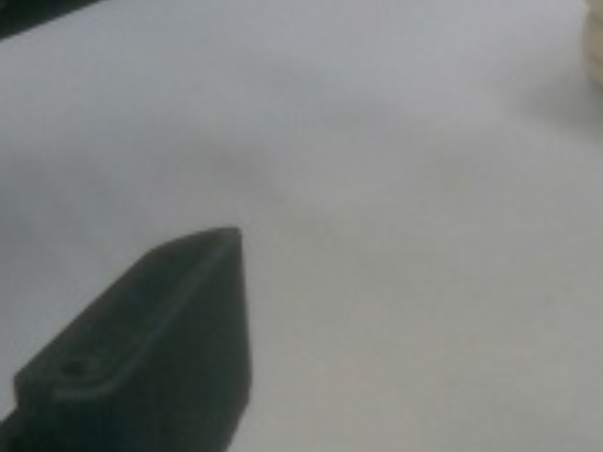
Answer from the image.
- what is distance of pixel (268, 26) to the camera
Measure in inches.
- 18.0 inches
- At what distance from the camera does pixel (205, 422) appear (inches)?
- 3.5 inches
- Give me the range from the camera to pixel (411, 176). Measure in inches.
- 12.1 inches
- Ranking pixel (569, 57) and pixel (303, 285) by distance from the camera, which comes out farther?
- pixel (569, 57)
